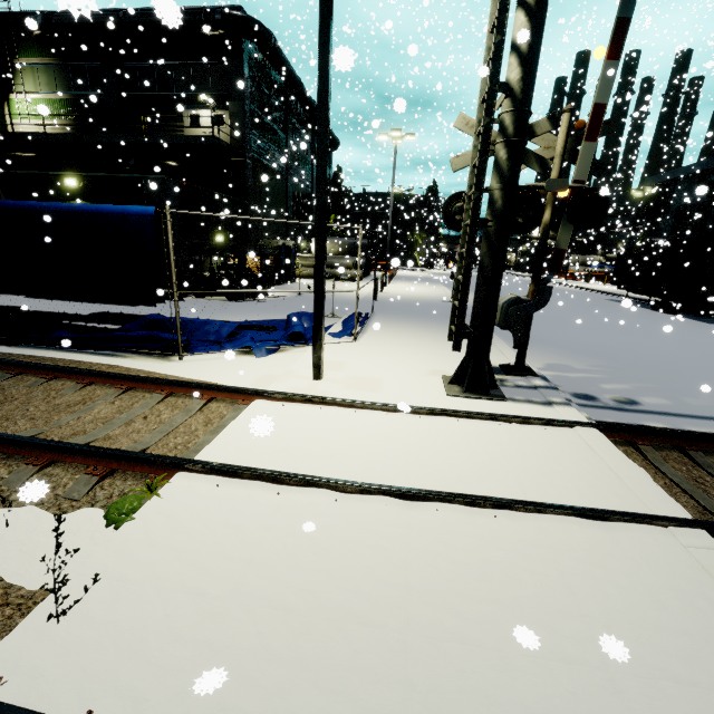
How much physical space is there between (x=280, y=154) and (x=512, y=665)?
1251 inches

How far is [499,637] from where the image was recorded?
238 cm

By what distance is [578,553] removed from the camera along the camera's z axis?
3.11m

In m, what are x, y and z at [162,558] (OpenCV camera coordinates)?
(-1.55, 1.60, 2.84)

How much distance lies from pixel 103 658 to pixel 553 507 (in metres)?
3.75

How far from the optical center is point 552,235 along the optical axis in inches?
2581

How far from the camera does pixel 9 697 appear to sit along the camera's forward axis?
1933mm

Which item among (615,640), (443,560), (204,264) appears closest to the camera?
(615,640)

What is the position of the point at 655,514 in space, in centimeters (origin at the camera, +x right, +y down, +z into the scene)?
(293, 155, 350)

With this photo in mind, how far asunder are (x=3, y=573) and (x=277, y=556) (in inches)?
83.5

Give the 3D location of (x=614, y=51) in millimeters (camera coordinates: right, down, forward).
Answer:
(4502, -5342, 6250)

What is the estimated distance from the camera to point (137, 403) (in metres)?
5.68

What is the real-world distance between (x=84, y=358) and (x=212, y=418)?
458 centimetres

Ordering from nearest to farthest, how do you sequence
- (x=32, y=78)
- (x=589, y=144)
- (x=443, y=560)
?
(x=443, y=560) → (x=589, y=144) → (x=32, y=78)

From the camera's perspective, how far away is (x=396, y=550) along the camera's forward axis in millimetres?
3033

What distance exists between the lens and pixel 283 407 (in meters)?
5.62

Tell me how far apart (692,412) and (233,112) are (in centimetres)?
2519

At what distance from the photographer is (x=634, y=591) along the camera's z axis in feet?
9.09

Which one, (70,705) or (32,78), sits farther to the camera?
(32,78)

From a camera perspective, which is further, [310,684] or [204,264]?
[204,264]

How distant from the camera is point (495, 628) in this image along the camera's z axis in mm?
2439

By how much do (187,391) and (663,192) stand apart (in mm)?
45260

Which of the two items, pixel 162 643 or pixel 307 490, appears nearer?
pixel 162 643
